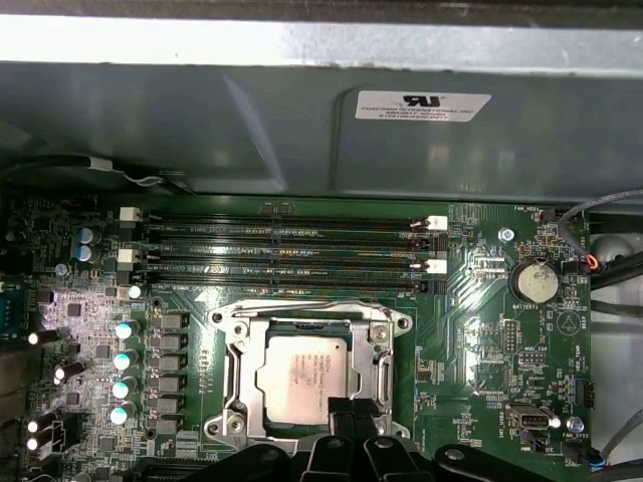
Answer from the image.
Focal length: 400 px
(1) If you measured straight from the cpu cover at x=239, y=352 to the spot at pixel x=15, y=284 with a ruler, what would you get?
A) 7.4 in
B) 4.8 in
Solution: B
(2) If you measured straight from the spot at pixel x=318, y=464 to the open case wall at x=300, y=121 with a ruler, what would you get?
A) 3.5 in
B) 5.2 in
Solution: A
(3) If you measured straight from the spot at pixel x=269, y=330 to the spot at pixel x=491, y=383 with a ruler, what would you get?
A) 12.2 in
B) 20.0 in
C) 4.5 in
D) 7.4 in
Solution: C
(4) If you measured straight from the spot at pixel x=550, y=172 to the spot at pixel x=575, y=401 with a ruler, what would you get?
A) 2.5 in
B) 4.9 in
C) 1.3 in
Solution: B
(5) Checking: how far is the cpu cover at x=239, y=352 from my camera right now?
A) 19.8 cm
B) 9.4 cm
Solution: A
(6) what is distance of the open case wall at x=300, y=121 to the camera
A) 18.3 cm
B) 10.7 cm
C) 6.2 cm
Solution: B
